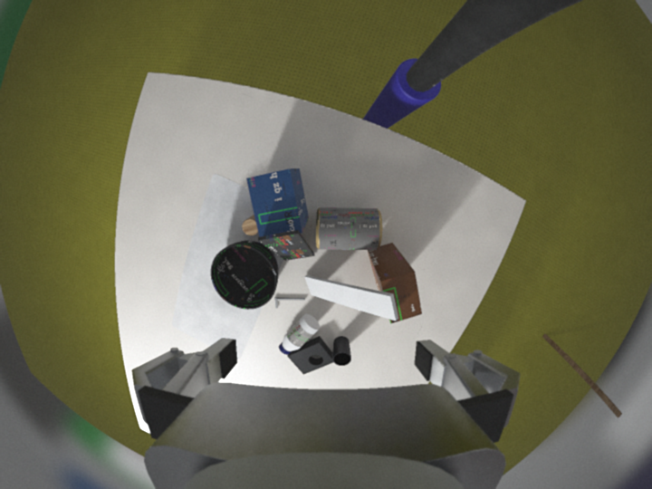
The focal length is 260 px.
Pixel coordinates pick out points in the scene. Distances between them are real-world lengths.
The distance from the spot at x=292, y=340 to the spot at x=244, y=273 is 17.2cm.
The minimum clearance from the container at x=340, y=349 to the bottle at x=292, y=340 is 5.4cm.
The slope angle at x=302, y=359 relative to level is 0°.
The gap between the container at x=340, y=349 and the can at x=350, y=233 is 21.8cm.
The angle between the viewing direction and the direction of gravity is 17°.
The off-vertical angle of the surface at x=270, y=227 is 90°.
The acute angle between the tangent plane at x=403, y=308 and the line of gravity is 90°.
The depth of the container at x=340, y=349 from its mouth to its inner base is 5.4cm.
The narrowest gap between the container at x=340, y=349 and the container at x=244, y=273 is 17.8cm.
